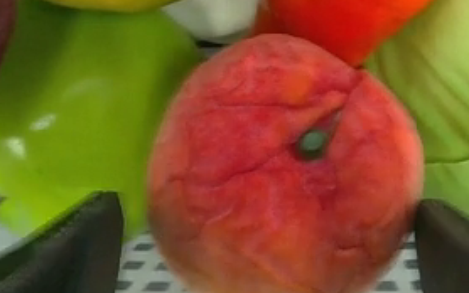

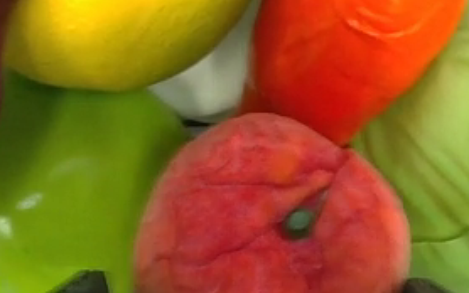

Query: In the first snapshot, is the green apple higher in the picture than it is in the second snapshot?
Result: Yes.
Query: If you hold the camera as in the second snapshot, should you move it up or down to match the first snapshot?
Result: Down.
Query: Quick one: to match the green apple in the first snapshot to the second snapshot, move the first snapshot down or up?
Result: Down.
